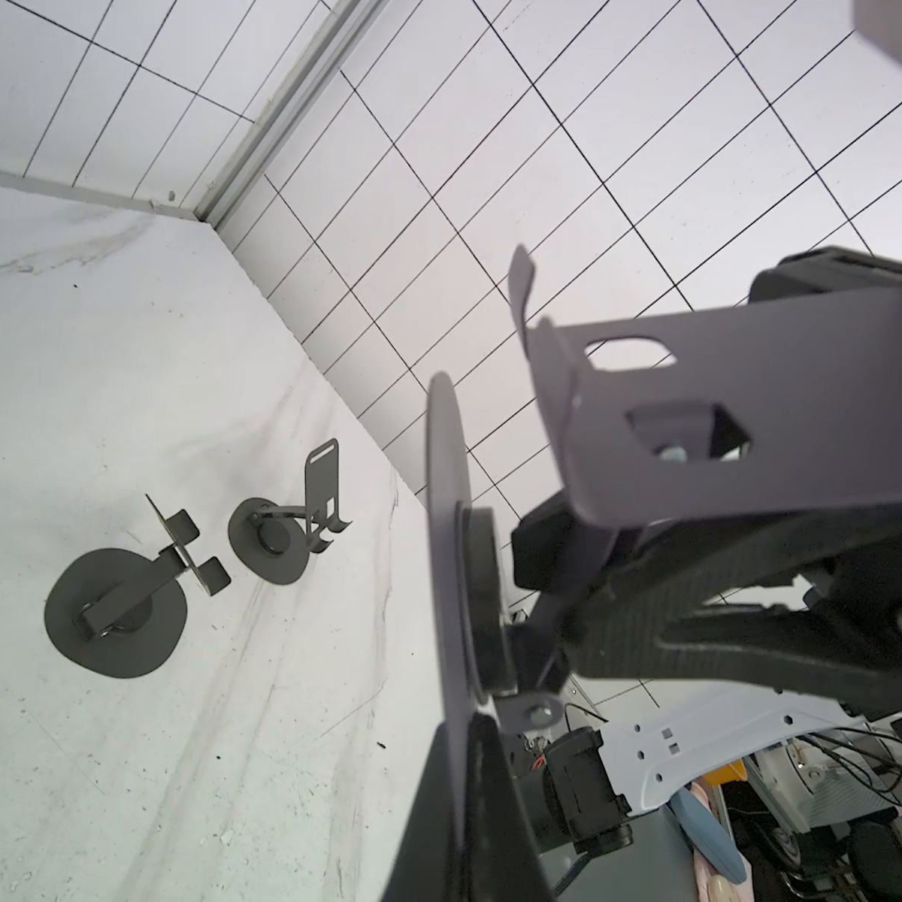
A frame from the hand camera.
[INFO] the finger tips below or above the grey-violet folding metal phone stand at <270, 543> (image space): below
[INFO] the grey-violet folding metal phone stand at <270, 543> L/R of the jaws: left
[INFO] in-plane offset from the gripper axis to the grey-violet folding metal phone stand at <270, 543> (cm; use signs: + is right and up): [-15.5, -18.5]
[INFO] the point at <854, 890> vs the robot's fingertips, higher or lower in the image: lower
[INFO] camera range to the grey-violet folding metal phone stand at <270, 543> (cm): 45.6
